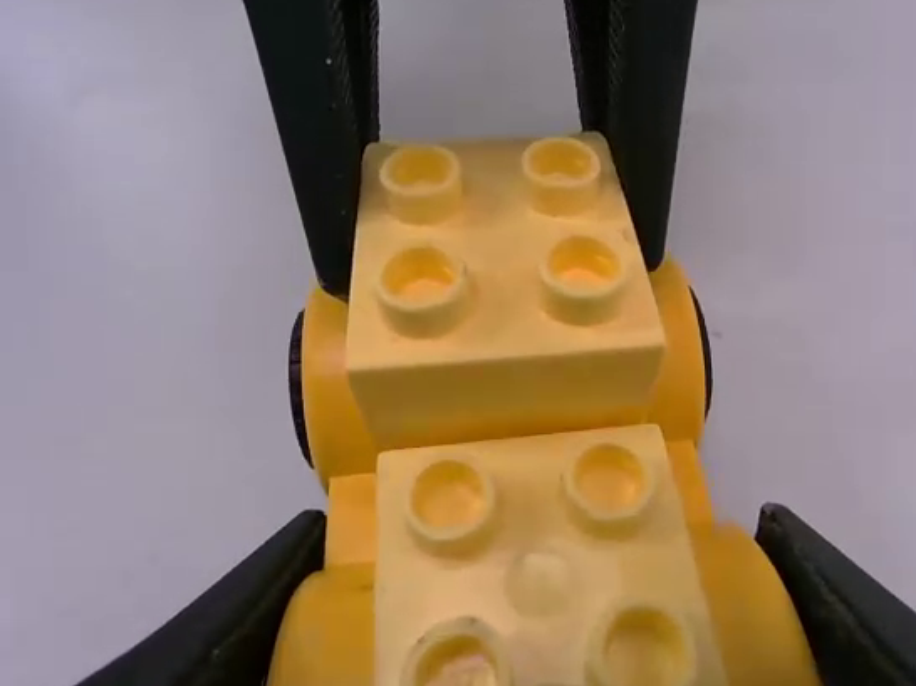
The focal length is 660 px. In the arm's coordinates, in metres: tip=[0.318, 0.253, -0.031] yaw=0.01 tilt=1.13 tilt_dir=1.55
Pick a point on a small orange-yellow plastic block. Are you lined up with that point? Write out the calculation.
Small orange-yellow plastic block: at (539, 574)
Where the gripper would land if lowered vertically: (543, 547)
Offset right in the picture ≈ -0.002 m
Offset up in the picture ≈ -0.013 m
Picture right, in the arm's axes = (cos(yaw), sin(yaw)) = (cos(0.01), sin(0.01)) = (1.000, 0.010)
Picture up, in the arm's axes = (-sin(yaw), cos(yaw)) = (-0.010, 1.000)
Move = offset right * picture right + offset up * picture up = -0.002 * (1.000, 0.010) + (-0.013) * (-0.010, 1.000) = (-0.002, -0.013) m
Goal = tip + move = (0.318, 0.253) + (-0.002, -0.013) = (0.316, 0.240) m
Distance to move = sqrt((-0.002)^2 + (-0.013)^2) = 0.013 m
Lined up (within 0.02 m)? 0.013 < 0.02, so yes
